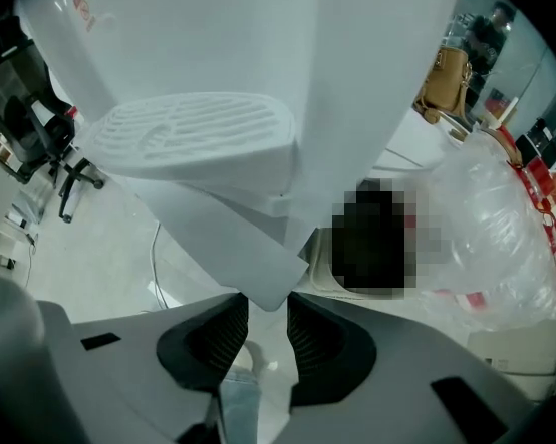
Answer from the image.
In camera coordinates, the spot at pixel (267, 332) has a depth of 39.2 cm.
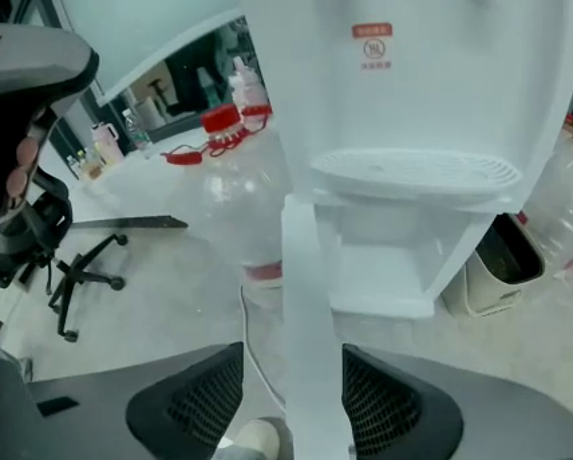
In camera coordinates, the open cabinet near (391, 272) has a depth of 50.6 cm.
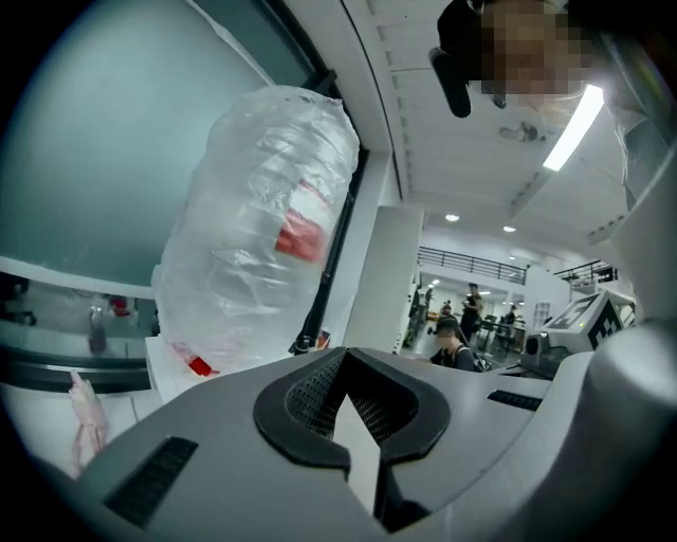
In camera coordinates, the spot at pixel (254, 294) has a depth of 16.8 cm.
